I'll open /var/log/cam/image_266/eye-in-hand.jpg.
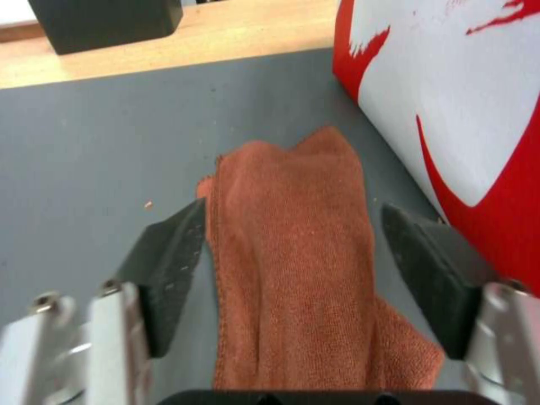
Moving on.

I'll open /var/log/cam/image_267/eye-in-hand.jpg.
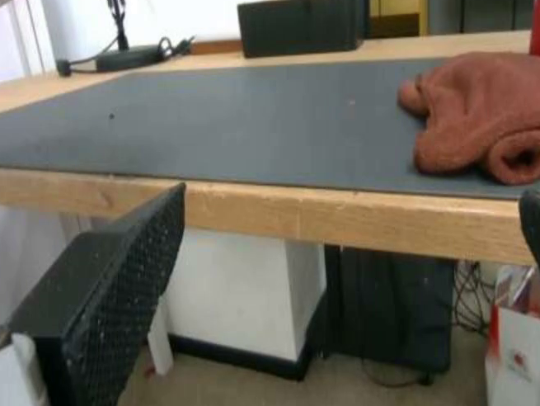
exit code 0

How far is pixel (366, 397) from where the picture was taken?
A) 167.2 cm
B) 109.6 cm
B
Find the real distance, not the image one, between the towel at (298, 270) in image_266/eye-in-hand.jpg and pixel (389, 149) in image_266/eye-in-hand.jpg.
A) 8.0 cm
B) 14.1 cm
B
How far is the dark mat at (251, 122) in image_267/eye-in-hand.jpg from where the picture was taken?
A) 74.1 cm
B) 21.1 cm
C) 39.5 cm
C
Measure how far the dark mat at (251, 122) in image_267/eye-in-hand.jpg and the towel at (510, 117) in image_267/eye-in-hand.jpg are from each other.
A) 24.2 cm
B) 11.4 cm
A
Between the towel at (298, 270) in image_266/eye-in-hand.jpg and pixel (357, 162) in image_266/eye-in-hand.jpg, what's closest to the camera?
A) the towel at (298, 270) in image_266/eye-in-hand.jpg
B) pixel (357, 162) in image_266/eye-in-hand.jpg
A
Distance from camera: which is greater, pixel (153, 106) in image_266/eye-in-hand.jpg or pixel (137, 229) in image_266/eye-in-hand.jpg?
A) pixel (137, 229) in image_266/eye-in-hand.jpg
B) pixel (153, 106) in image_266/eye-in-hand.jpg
B
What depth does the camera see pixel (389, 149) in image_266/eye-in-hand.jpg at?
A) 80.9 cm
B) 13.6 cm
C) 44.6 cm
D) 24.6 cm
D
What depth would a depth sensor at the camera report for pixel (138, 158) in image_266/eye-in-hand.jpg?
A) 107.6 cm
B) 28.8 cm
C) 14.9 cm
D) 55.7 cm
B
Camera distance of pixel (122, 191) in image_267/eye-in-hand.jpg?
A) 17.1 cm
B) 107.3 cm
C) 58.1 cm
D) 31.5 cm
D
